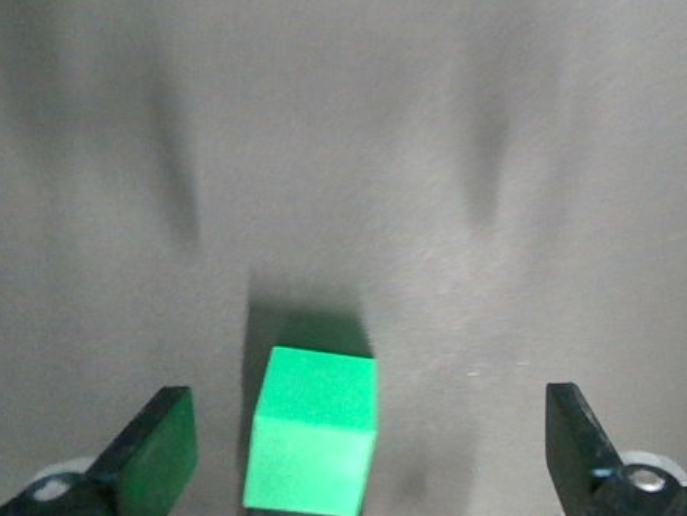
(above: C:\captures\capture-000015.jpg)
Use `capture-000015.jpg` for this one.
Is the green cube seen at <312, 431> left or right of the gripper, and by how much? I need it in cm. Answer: About 1.7 cm to the left.
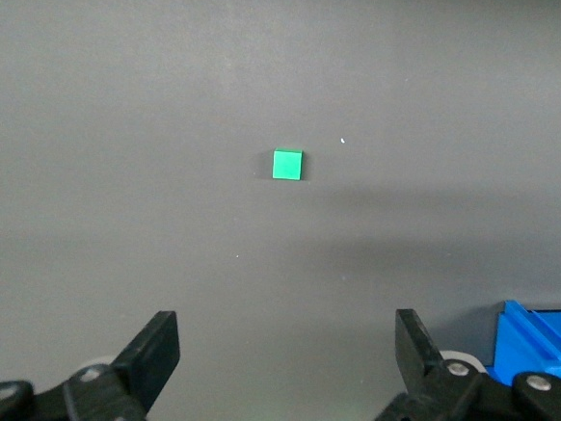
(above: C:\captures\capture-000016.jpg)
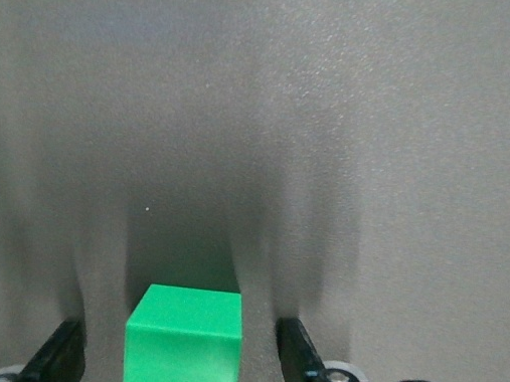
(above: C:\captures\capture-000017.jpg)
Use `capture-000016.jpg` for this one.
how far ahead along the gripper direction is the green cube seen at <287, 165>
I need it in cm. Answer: Approx. 33.3 cm.
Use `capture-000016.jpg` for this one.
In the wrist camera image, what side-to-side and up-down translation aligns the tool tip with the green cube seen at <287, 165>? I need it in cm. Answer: Jog 2.1 cm to the left and 7.1 cm up.
